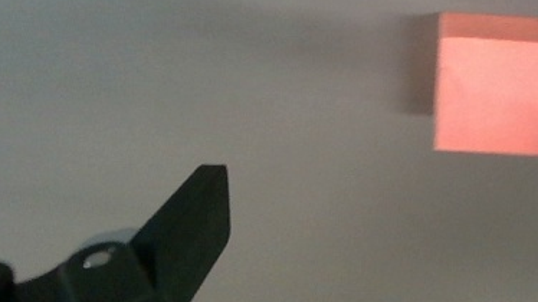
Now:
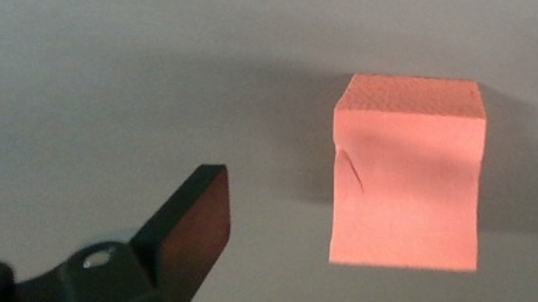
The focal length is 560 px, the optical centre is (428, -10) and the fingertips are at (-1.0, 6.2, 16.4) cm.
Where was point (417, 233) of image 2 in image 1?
[502, 129]
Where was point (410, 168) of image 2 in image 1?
[496, 81]
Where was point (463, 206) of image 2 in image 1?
[537, 109]
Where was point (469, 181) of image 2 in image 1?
out of view
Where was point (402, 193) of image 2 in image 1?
[490, 100]
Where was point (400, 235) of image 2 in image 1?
[489, 130]
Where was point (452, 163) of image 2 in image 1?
[528, 77]
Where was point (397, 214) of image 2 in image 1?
[487, 115]
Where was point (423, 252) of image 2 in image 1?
[506, 142]
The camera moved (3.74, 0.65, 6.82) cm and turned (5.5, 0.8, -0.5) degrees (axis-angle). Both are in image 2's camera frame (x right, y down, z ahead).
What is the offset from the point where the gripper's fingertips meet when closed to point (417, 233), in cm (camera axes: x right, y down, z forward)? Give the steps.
In image 1: (502, 129)
Lens distortion: small
Without the rotation = (502, 129) rotated by (-5.5, -0.8, 0.5) degrees = (495, 188)
Parallax in x = 495 - 417 = 78 px
Pixels from centre = 495 - 428 = 67 px
Depth = (focal length · move right - pixels from centre · move ahead) / parallax = (560 · 3.74 - 67 · 6.82) / 78 = (2094.4 - 456.94) / 78 = 1637.46 / 78 = 21.0 cm
Right of the camera = (x - centre x) · depth / focal length = (417 - 428) · 21.0 / 560 = -0.4 cm
Down from the camera = (y - centre y) · depth / focal length = (233 - (-10)) · 21.0 / 560 = 9.1 cm
From the fingertips = (right, down, depth) - fingertips = (-0.4, 9.1, 21.0) - (-1.0, 6.2, 16.4) = (0.6, 2.9, 4.6) cm
Would the fingertips close on that exact spot? no
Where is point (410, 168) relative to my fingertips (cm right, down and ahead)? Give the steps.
In image 1: (496, 81)
Lens distortion: small
Without the rotation = (496, 81) rotated by (-5.5, -0.8, 0.5) degrees = (488, 138)
Parallax in x = 488 - 410 = 78 px
Pixels from centre = 488 - 428 = 60 px
Depth = (focal length · move right - pixels from centre · move ahead) / parallax = (560 · 3.74 - 60 · 6.82) / 78 = (2094.4 - 409.2) / 78 = 1685.2 / 78 = 21.6 cm
Right of the camera = (x - centre x) · depth / focal length = (410 - 428) · 21.6 / 560 = -0.7 cm
Down from the camera = (y - centre y) · depth / focal length = (168 - (-10)) · 21.6 / 560 = 6.9 cm
From the fingertips = (right, down, depth) - fingertips = (-0.7, 6.9, 21.6) - (-1.0, 6.2, 16.4) = (0.3, 0.7, 5.2) cm
Would the fingertips close on that exact spot? no
